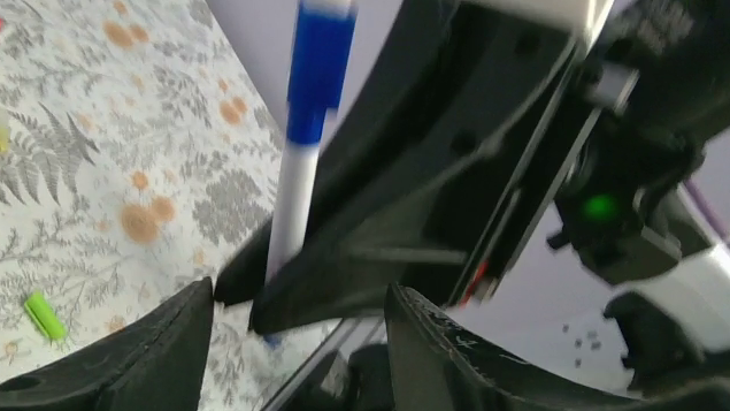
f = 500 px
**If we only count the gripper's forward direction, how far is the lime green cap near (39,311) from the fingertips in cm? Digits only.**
12.1

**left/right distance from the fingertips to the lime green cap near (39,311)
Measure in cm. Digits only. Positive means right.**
-21.2

